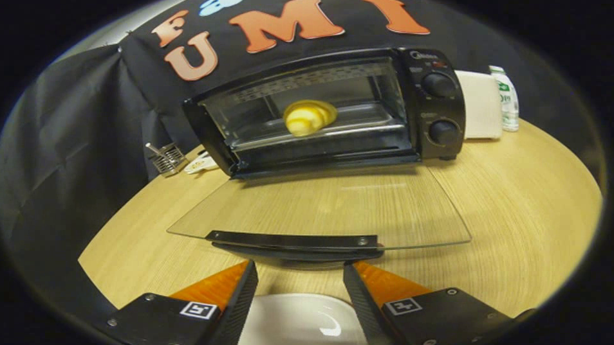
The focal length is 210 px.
Of the spot at (x=396, y=112) and the white plate at pixel (x=298, y=337), nearest the camera position is the white plate at pixel (x=298, y=337).
Depth comparison of the spot at (x=248, y=92) and the spot at (x=159, y=311): the farther is the spot at (x=248, y=92).
With the spot at (x=192, y=278) set to zero depth, the spot at (x=271, y=47) sits at 50.4 centimeters.
The distance from the camera to the spot at (x=132, y=242) is 29.5 centimeters.
The estimated distance from the white plate at pixel (x=298, y=337) to the spot at (x=271, y=47) is 93.2 centimeters.
Judging by eye, the spot at (x=415, y=210) is 19.2 centimeters from the camera.
